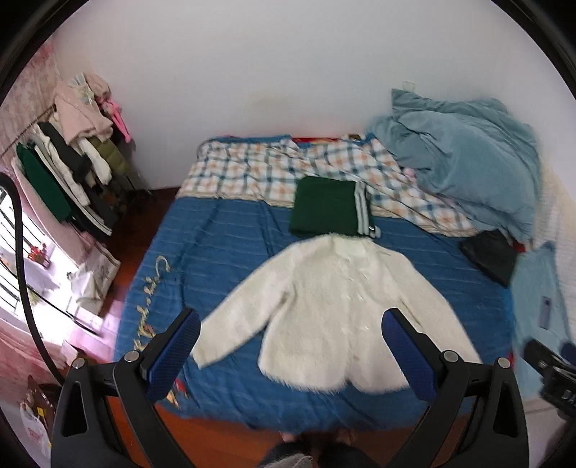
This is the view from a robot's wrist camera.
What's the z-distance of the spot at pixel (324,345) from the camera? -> ~653 millimetres
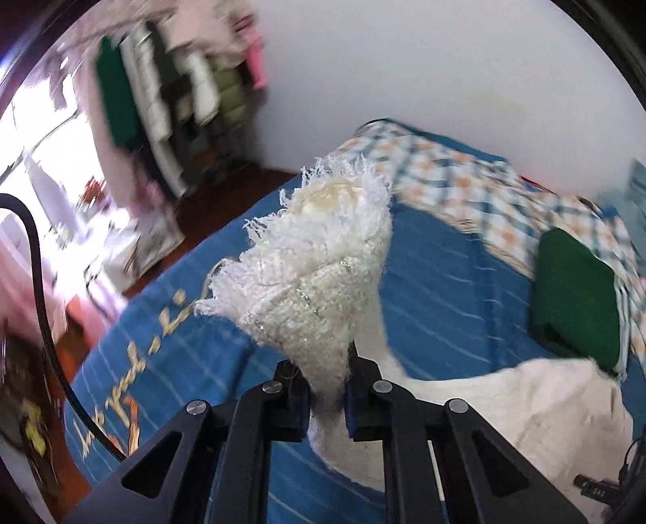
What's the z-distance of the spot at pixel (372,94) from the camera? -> ~891 millimetres
